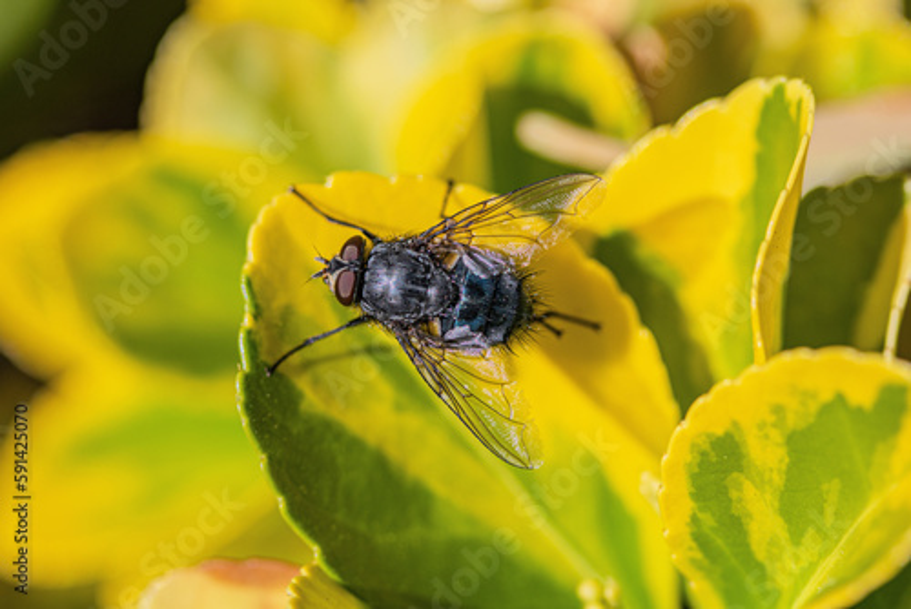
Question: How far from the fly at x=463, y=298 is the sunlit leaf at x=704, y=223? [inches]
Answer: 0.7 inches

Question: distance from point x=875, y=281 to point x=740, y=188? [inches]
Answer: 0.3 inches

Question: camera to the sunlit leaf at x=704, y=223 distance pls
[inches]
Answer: 2.8 inches

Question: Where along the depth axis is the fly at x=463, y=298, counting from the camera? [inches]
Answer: 3.3 inches

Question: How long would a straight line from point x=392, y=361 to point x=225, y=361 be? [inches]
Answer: 0.6 inches

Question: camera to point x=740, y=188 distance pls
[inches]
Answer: 2.7 inches

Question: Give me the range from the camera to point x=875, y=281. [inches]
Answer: 2.8 inches

